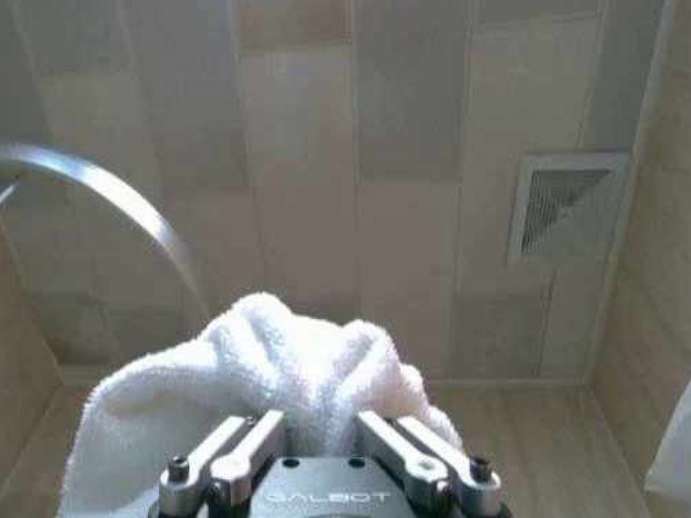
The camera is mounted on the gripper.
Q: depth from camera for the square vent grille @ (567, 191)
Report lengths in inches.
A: The camera is 51.9 in from the square vent grille @ (567, 191).
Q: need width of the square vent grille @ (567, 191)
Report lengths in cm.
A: Looks like 28.6 cm.
